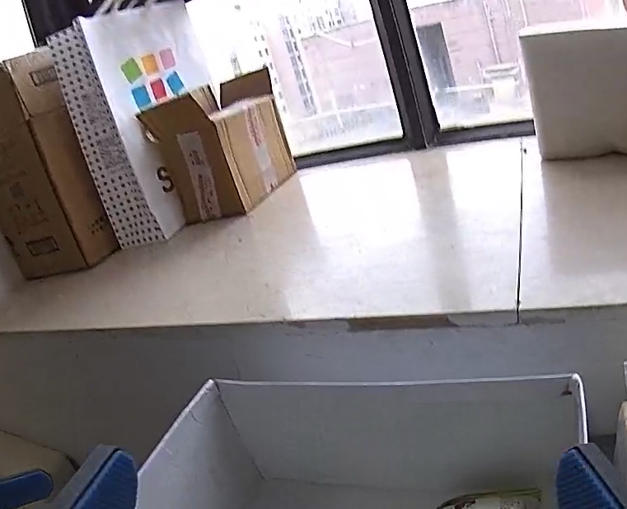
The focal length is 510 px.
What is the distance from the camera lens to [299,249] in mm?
593

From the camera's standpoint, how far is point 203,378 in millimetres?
523

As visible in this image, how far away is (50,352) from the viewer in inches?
25.05

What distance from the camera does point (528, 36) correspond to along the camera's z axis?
0.577 meters

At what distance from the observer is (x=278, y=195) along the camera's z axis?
2.766 feet

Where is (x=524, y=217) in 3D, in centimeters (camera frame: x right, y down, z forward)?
(22.1, -4.3, 50.3)

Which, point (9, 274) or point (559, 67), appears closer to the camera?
point (559, 67)

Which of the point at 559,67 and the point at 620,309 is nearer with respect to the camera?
the point at 620,309

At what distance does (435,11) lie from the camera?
0.798 metres

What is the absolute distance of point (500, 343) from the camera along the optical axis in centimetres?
37.2

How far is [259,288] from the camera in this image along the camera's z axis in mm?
526

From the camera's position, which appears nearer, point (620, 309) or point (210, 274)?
point (620, 309)

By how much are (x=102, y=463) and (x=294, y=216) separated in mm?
628

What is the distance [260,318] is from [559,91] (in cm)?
48.3

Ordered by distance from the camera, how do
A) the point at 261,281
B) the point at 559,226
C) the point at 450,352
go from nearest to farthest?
the point at 450,352, the point at 559,226, the point at 261,281

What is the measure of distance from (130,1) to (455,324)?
0.822 meters

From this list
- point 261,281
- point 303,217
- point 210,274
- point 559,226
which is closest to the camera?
point 559,226

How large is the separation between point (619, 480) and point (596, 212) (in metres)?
0.461

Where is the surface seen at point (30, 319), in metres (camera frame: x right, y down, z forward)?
(-0.435, 0.090, 0.686)

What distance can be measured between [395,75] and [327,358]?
594mm

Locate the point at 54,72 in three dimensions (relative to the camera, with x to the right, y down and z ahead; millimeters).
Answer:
(-442, -319, 750)

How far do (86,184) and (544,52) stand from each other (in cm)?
73.4

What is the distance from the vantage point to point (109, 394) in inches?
24.41
